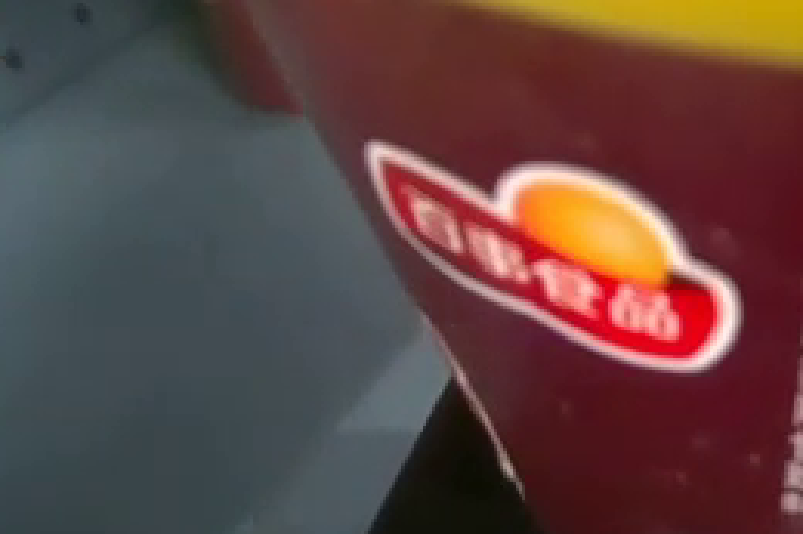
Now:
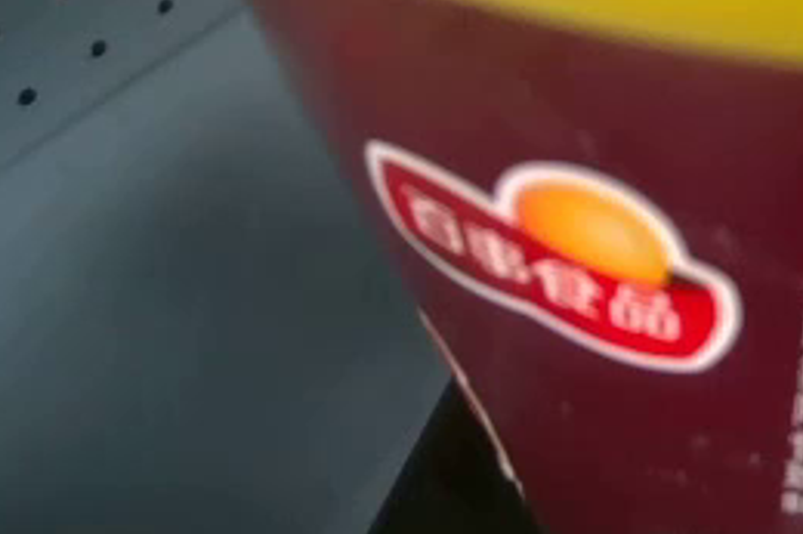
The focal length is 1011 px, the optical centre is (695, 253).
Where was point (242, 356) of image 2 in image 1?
[221, 307]
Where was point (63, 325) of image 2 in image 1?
[49, 276]
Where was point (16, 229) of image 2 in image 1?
[4, 186]
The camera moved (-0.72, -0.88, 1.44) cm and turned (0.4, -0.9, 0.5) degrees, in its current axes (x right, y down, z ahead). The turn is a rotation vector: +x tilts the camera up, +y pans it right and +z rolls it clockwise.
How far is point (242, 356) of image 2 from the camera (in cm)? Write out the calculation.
Same point in image 1: (221, 307)
Lens distortion: small
Without the rotation = (221, 307) rotated by (-0.4, 0.9, -0.5) degrees = (241, 318)
Disparity in y = 318 − 356 = -38 px
Pixels from centre = 318 − 253 = 65 px
Depth = (focal length × move down − pixels from centre × move ahead) ÷ disparity = (1011 × (-0.88) − 65 × 1.44) ÷ (-38) = (-889.68 − 93.6) ÷ (-38) = -983.28 ÷ (-38) = 25.9 cm
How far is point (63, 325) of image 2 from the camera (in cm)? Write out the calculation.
Same point in image 1: (49, 276)
Lens distortion: too large to triangulate
Estimated depth ≈ 25.5 cm
